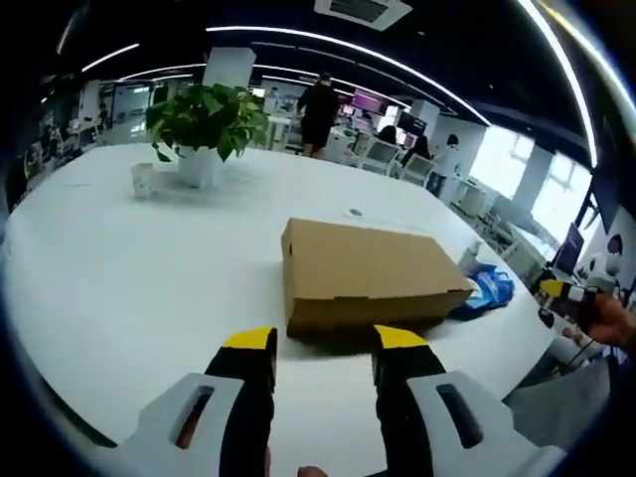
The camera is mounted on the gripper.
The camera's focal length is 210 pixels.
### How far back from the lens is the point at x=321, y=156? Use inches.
Around 117.1 in.

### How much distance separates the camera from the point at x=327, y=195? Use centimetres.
I'd say 68.4 cm.

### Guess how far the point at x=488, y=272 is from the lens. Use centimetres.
Around 43.8 cm.

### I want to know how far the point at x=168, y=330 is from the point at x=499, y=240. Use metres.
Close to 4.365 m.

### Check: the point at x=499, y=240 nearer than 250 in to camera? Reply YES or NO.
YES

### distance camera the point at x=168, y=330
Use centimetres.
Depth: 19.4 cm.

